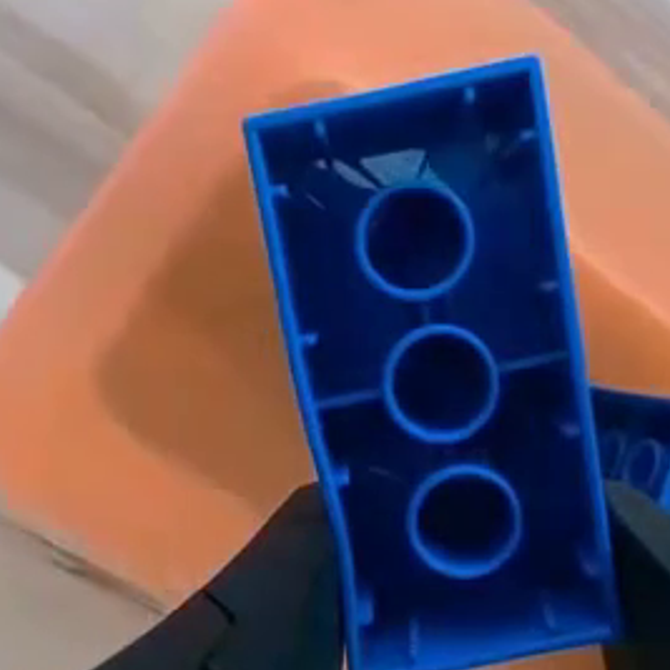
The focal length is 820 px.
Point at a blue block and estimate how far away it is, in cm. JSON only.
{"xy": [478, 450], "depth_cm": 9.1}
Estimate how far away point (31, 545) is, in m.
0.209
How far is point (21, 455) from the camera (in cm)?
20.6
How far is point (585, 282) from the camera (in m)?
0.229
